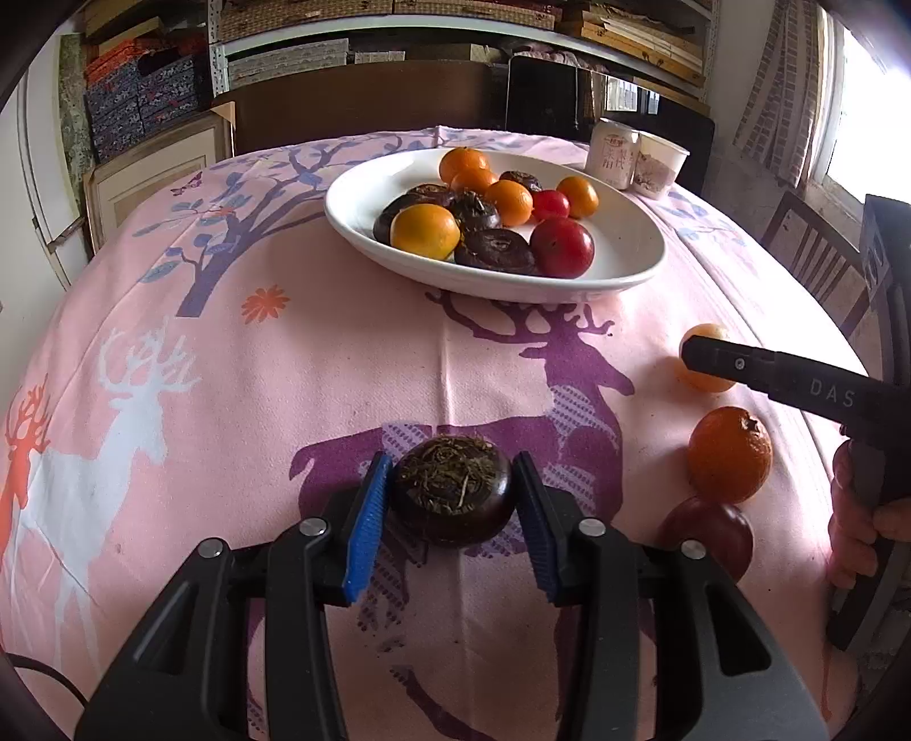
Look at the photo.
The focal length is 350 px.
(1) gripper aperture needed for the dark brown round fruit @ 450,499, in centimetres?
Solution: 4.0 centimetres wide.
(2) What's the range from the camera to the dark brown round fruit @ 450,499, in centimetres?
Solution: The dark brown round fruit @ 450,499 sits about 10.0 centimetres away.
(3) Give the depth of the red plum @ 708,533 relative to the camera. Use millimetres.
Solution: Close to 89 millimetres.
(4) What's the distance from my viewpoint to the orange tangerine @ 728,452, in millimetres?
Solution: 105 millimetres or so.
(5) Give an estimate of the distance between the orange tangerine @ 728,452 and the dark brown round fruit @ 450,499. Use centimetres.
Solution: I'd say 11.1 centimetres.
